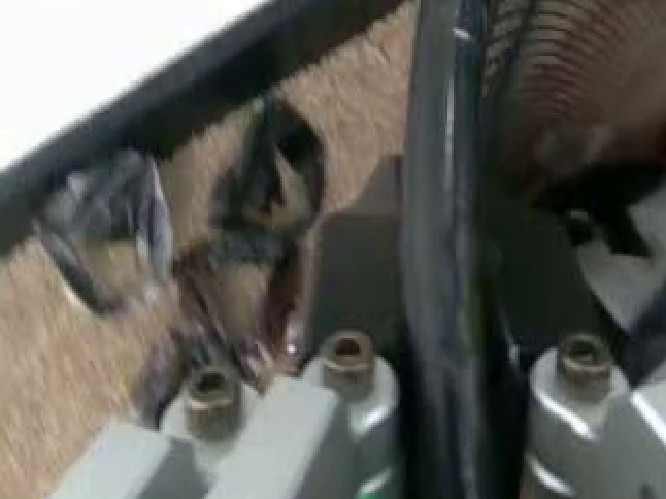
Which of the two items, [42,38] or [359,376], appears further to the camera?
[42,38]

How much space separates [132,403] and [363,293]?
272 millimetres

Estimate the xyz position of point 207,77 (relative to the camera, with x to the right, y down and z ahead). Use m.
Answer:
(-0.060, -0.062, 0.319)

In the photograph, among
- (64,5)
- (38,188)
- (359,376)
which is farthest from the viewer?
(38,188)

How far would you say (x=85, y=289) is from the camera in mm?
348

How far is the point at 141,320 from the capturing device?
13.75 inches

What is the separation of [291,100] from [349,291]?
259 mm

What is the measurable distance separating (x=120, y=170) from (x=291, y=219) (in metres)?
0.087

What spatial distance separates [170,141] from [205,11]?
76 mm

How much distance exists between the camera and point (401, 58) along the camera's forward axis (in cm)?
35.0

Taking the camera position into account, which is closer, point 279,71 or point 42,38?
point 42,38

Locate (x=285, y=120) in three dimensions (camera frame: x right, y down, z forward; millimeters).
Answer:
(-24, -51, 351)

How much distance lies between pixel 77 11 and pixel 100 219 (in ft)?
0.345

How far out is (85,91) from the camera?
0.960ft

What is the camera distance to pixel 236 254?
0.343m

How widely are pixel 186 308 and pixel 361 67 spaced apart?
0.427 ft

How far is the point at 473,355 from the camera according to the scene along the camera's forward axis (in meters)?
0.091

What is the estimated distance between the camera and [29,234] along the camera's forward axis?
35.5 centimetres

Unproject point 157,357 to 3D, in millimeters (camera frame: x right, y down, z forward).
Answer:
(-87, 40, 340)

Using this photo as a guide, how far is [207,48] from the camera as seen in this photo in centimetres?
30.3

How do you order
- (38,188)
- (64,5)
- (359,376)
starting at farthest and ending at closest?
(38,188), (64,5), (359,376)

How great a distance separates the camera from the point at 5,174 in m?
0.314

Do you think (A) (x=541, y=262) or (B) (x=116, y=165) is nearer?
(A) (x=541, y=262)
